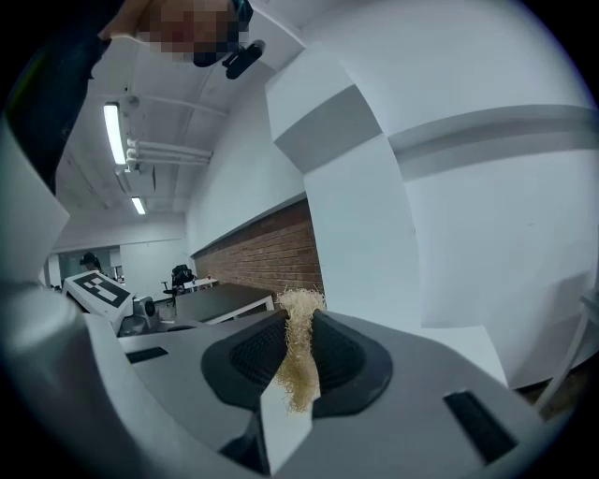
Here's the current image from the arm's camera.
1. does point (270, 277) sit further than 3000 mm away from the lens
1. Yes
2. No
2
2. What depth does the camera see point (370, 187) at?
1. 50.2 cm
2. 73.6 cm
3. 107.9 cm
1
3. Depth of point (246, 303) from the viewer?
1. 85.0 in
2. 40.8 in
2
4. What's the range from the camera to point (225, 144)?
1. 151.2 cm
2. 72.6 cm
1
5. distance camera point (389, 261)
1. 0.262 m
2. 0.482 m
2
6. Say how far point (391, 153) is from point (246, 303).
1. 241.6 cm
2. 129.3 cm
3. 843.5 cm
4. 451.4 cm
2
